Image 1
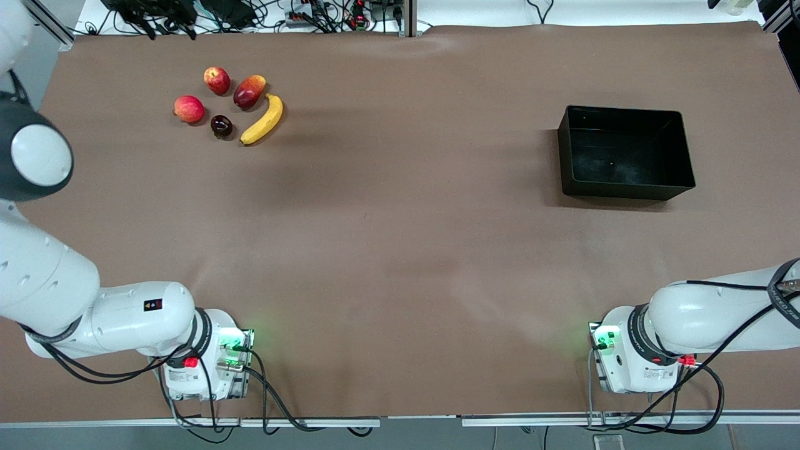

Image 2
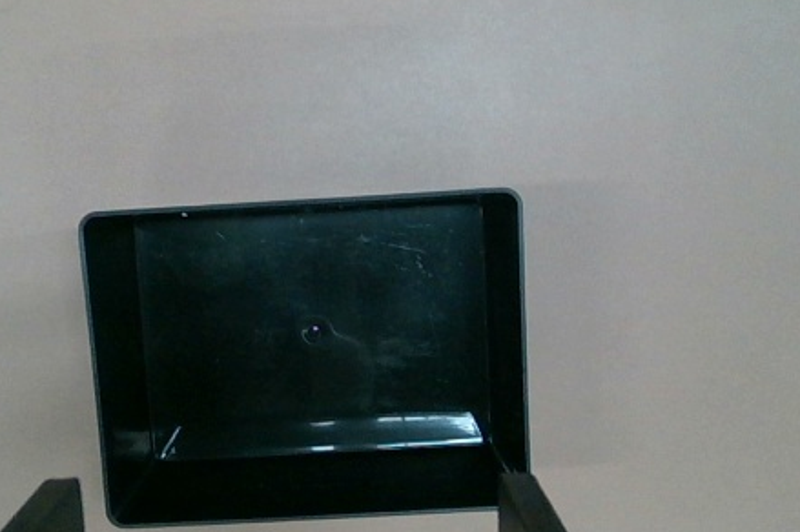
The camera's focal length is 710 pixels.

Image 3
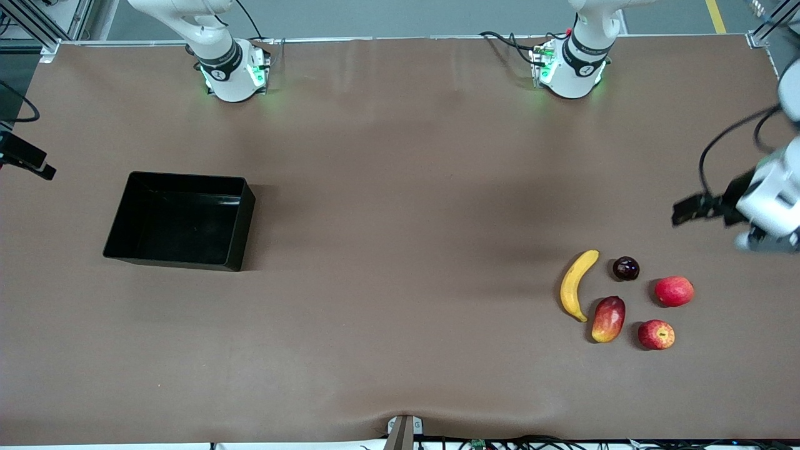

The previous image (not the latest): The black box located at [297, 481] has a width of 322 mm.
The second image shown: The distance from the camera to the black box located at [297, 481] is 561 mm.
